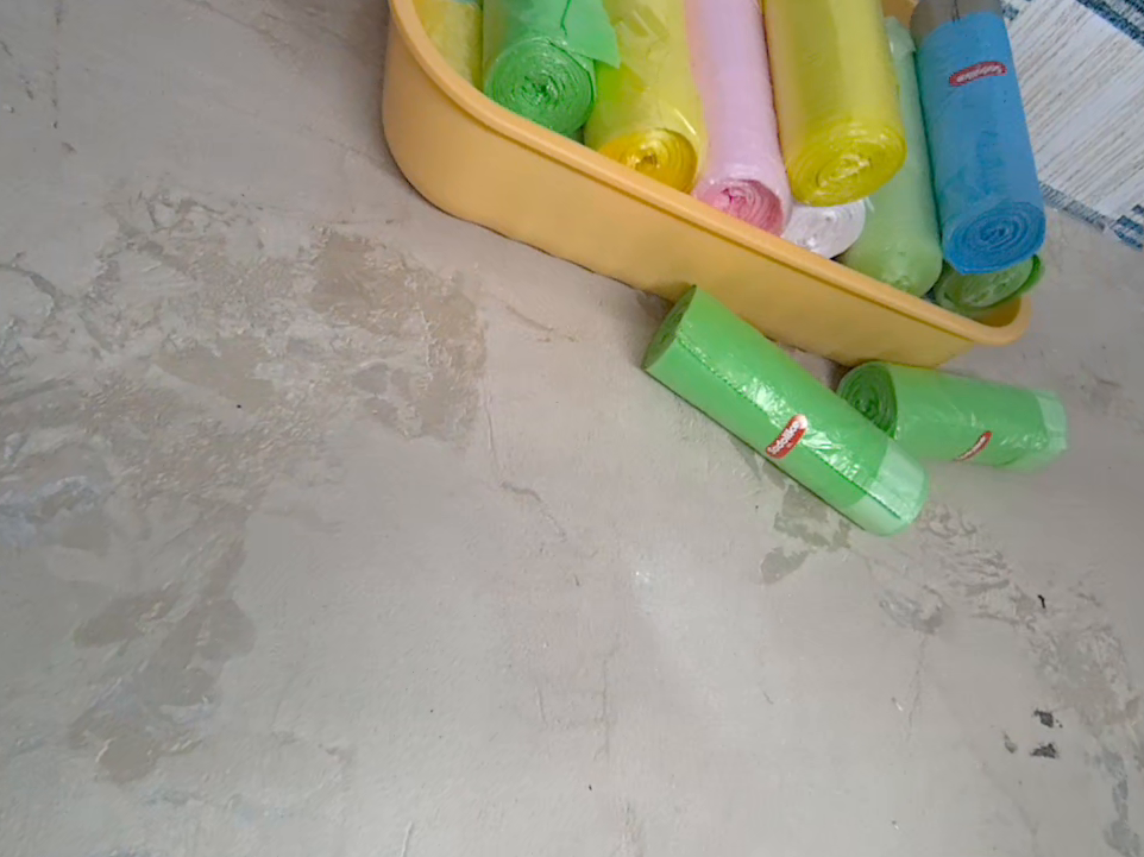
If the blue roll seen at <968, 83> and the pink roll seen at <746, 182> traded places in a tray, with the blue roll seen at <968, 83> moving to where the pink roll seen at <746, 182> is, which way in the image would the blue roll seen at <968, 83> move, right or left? left
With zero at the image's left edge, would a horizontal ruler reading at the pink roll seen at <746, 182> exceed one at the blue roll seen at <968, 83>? no
